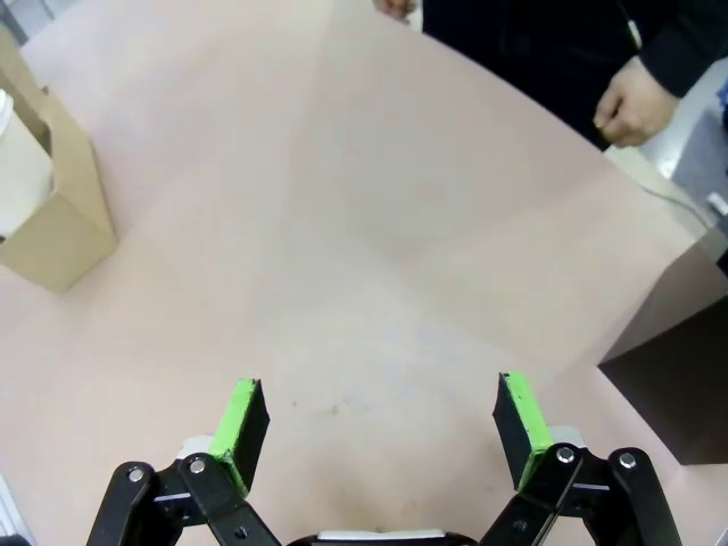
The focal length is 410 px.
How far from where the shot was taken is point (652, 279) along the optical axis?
0.267 meters

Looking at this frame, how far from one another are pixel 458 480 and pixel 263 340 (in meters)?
0.157

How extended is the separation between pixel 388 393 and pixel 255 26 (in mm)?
432

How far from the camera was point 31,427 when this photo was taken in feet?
0.850

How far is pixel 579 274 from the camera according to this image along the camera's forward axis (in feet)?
0.898

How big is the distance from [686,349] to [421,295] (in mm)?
171

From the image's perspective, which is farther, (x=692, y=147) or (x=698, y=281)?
(x=692, y=147)

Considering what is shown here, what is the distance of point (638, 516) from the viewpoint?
0.066 meters

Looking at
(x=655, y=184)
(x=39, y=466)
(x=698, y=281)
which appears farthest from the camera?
(x=655, y=184)

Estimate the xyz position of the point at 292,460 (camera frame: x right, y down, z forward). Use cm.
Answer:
(-4.5, 11.2, 24.3)

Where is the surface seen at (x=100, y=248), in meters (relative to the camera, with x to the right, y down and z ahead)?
(-0.223, -0.029, 0.301)

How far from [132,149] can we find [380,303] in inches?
11.65

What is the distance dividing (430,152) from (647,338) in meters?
0.215

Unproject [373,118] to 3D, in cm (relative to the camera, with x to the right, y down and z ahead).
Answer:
(0.8, -14.1, 34.0)

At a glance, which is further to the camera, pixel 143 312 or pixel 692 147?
pixel 692 147

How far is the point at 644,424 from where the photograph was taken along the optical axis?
22.8cm

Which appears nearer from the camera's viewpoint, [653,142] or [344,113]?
[344,113]

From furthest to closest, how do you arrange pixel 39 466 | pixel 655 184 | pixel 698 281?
pixel 655 184 → pixel 39 466 → pixel 698 281

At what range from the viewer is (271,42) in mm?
398

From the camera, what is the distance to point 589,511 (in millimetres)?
87

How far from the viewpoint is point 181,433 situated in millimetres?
253

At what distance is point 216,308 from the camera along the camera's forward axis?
0.285 meters

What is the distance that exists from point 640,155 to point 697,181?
0.302 metres
